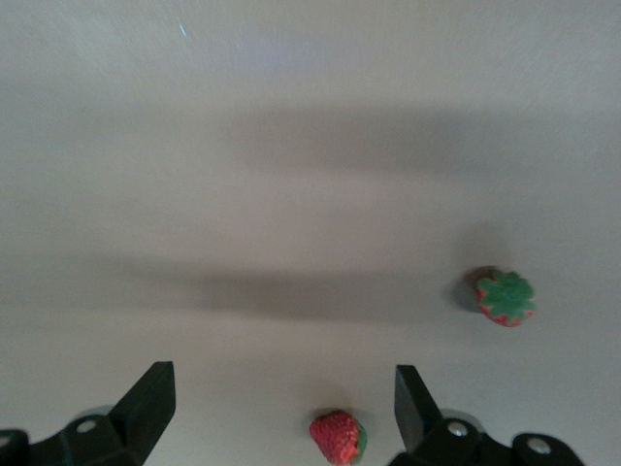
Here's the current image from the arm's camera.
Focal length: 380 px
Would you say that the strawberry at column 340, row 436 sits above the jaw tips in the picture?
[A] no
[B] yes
[A]

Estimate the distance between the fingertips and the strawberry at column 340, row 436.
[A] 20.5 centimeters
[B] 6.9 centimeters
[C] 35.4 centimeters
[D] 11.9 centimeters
[D]

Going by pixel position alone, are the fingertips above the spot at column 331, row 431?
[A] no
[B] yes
[B]

